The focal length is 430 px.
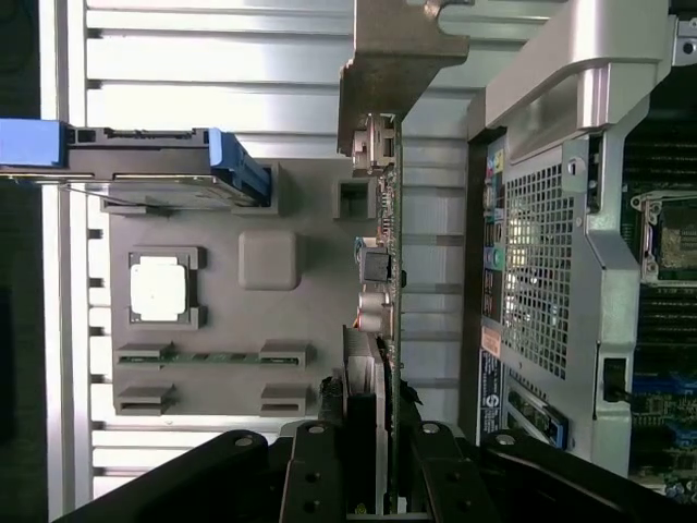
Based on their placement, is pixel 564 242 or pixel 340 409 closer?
pixel 340 409

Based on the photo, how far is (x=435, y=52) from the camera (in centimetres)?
9.4

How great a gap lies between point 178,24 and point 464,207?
10.81 inches

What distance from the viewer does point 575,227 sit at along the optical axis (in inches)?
8.14

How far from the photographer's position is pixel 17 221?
121.4cm

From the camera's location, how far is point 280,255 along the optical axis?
20.5 cm

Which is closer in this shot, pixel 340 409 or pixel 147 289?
pixel 340 409

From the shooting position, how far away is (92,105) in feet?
1.129

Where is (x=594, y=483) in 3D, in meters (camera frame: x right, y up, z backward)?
(0.049, -0.043, -0.085)

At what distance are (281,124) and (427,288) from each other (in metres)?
0.178

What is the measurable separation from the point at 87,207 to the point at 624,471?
1.298 ft

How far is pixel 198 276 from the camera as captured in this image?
1.127ft

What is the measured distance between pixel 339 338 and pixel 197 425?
0.140 metres

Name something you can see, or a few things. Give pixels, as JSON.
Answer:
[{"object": "upright gpu", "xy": [389, 262]}]

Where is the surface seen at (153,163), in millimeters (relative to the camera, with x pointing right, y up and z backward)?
(-88, 46, -192)

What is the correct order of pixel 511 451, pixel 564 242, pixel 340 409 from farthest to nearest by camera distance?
pixel 564 242 > pixel 340 409 > pixel 511 451

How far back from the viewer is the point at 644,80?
18.3cm

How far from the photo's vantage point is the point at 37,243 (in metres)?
1.216
